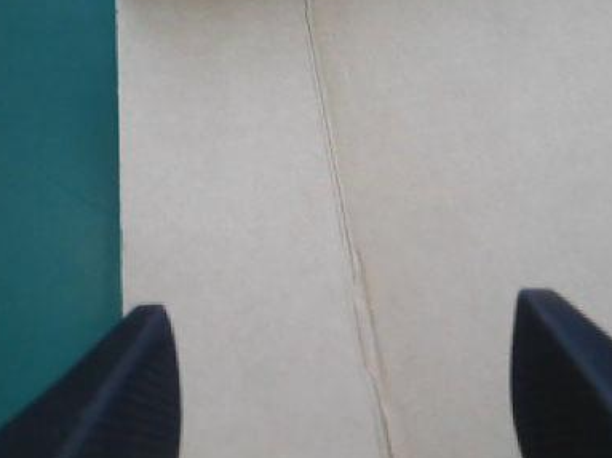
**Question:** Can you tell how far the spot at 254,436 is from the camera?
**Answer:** 33.5 cm

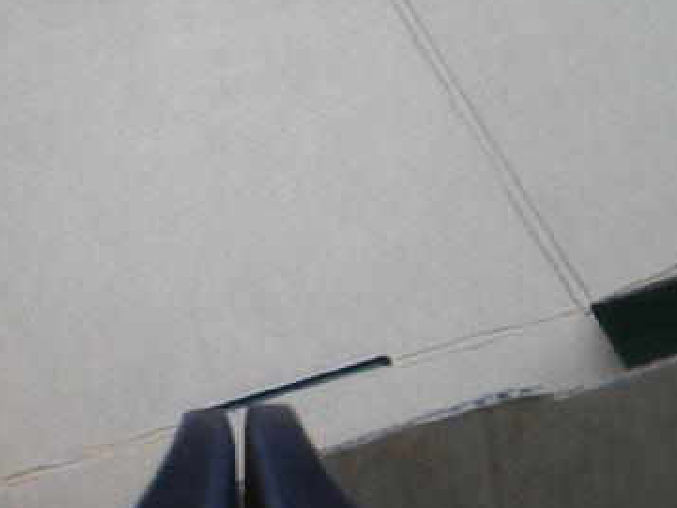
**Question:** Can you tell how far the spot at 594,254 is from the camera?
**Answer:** 29.4 cm

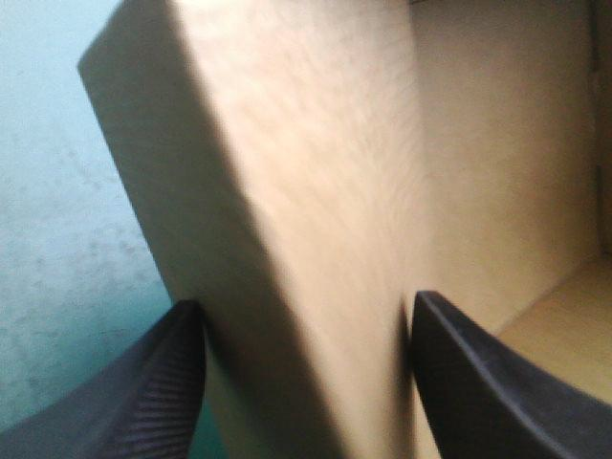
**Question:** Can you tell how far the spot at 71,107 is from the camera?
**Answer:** 37.3 cm

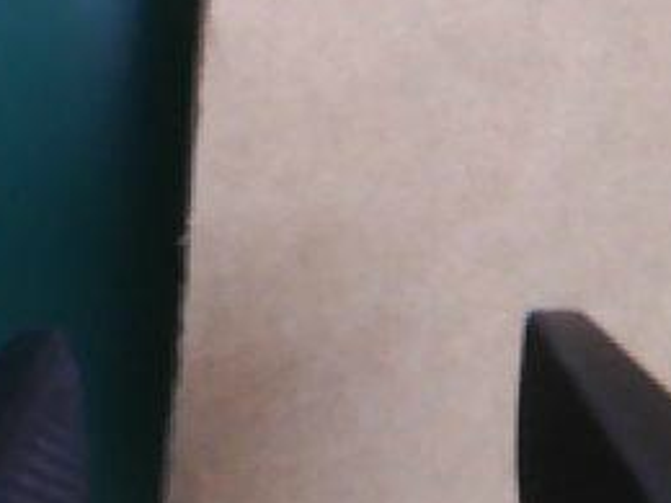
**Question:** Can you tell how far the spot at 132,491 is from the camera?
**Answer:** 17.9 cm

